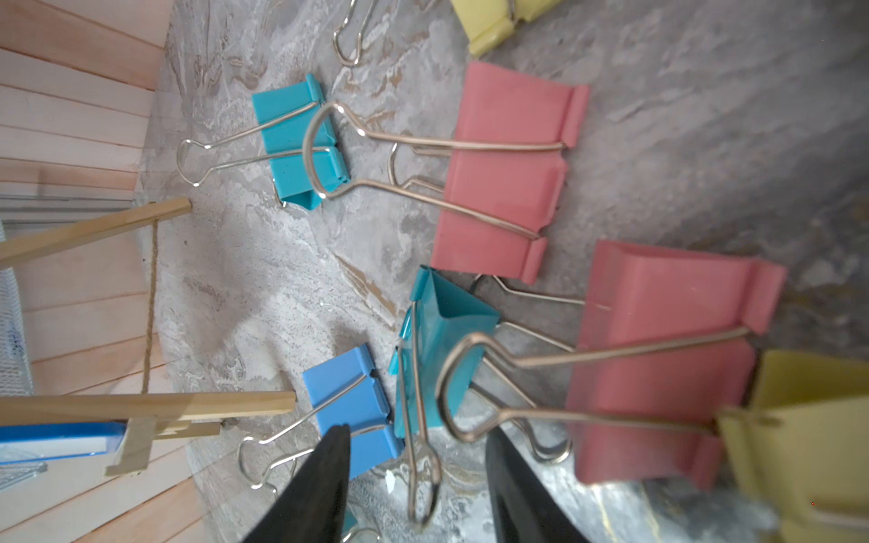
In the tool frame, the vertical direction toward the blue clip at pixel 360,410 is down.
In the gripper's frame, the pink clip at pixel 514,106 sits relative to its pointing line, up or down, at 0.088 metres up.
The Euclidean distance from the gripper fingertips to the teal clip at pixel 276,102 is 0.147 metres.
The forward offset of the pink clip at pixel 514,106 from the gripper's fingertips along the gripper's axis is 0.025 metres.
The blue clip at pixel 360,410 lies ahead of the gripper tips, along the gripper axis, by 0.036 metres.
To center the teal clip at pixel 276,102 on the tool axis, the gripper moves 0.067 metres left and 0.089 metres up.
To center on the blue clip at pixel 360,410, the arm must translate left.
